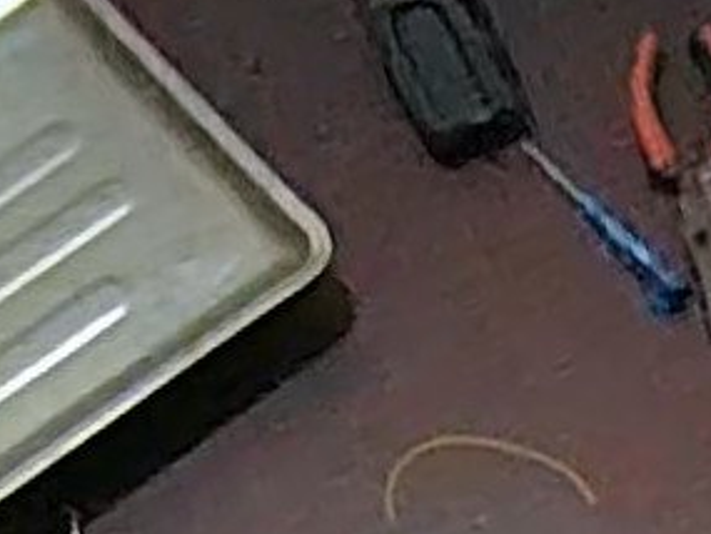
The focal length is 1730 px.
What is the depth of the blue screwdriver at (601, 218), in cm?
74.6
